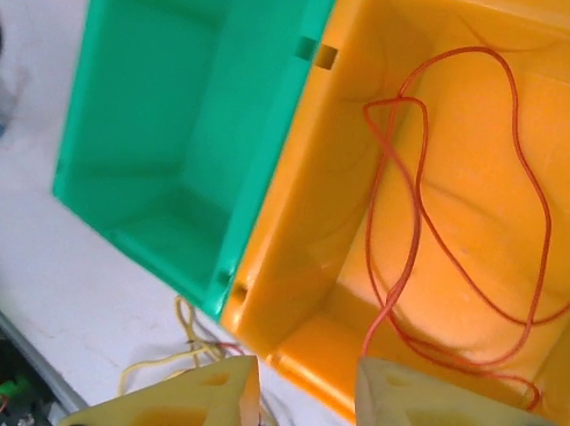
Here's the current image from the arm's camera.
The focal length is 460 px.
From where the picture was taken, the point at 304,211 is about 16.7 cm away.
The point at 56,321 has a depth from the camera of 38.1 cm.
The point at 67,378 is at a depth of 38.1 cm.
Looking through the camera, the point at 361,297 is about 22.6 cm away.
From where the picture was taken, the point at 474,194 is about 19.4 cm away.
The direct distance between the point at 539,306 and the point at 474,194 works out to 5.4 cm.
